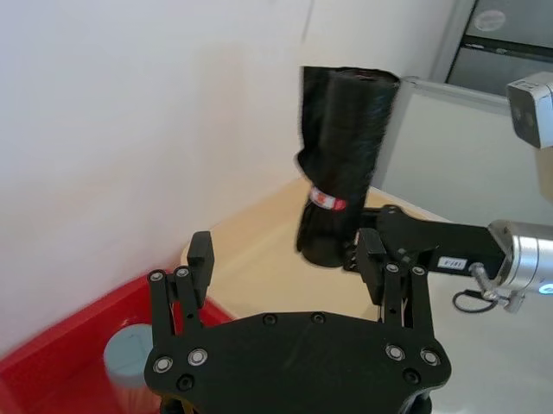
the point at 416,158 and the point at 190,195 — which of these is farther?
the point at 416,158

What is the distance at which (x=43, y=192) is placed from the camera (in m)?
0.27

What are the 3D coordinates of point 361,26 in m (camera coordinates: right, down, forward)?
(0.138, -0.302, 0.553)

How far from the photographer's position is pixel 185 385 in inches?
3.76

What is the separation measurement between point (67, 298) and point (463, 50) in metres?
1.08

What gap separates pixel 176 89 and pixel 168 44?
4.1 cm

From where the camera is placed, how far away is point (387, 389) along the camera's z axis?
91mm

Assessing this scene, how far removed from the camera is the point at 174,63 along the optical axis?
0.32 metres

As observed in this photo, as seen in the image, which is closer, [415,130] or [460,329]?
[460,329]

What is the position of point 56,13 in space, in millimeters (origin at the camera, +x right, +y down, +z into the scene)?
(-150, -135, 229)

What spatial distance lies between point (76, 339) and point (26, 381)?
48 millimetres

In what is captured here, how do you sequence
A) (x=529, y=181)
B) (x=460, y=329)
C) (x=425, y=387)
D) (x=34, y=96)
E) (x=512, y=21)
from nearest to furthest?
(x=425, y=387) → (x=34, y=96) → (x=460, y=329) → (x=529, y=181) → (x=512, y=21)

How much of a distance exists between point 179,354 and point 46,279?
0.879ft

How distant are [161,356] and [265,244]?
0.46 m

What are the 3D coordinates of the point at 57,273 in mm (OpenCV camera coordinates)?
(-201, 58, 309)

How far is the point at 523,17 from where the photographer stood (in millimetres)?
850

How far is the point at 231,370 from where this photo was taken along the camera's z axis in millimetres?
97

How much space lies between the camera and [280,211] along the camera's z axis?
0.58m

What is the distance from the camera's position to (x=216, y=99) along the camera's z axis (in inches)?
14.74

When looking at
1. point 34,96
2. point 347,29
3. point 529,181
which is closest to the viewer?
point 34,96

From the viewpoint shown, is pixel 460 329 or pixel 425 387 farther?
pixel 460 329

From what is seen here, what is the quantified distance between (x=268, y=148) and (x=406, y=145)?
1.569 ft

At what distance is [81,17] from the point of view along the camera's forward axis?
241mm
